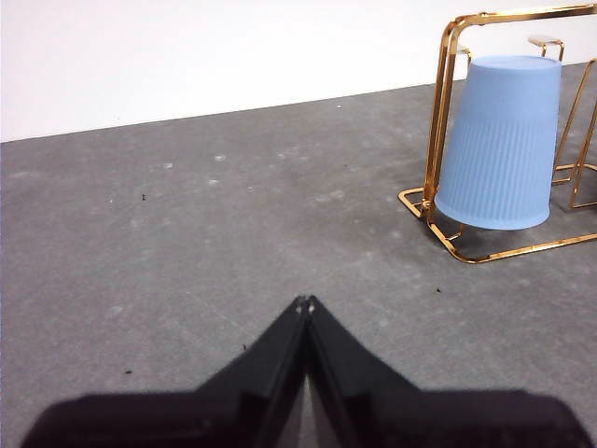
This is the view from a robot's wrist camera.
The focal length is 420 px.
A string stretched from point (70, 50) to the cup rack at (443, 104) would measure 0.543 metres.
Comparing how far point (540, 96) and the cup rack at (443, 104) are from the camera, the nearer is point (540, 96).
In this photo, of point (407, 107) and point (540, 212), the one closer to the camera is point (540, 212).
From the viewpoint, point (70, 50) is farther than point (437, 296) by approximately 0.305 metres.
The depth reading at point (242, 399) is 0.056 metres.
